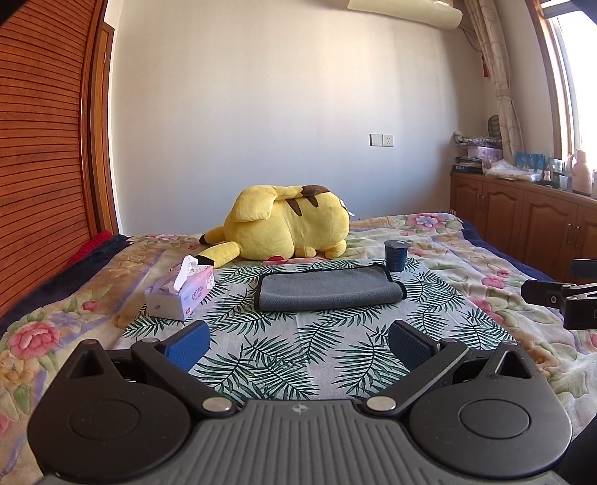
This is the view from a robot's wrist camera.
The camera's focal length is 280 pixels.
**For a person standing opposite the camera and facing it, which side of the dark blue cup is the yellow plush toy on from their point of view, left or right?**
right

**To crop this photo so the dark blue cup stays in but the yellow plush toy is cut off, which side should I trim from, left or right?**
left

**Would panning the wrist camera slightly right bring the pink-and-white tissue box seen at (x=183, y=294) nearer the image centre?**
no

